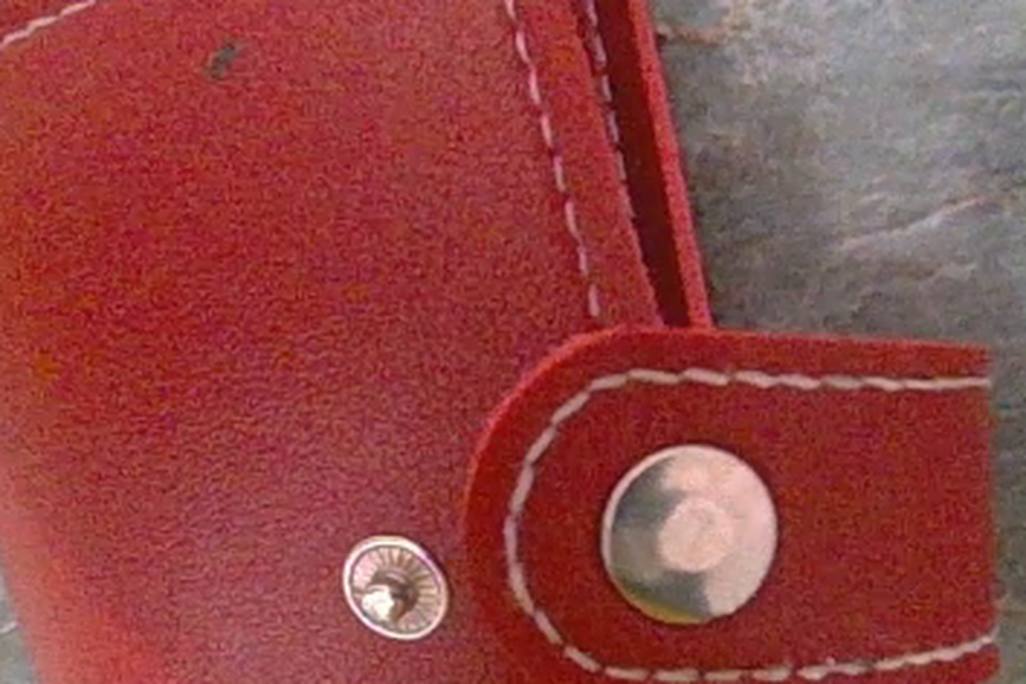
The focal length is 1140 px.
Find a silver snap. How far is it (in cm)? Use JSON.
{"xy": [691, 517], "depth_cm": 6.9}
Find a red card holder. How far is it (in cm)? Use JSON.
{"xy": [285, 210], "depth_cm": 8.1}
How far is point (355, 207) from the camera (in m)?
0.079
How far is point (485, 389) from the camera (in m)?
0.080
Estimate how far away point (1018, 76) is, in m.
0.076
